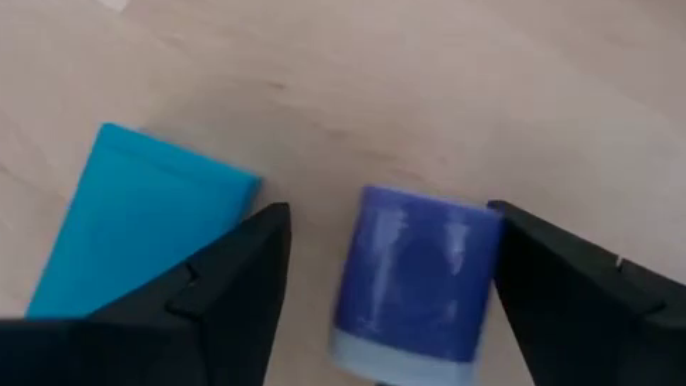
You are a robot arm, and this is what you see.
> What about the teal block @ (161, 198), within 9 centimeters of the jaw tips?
Yes.
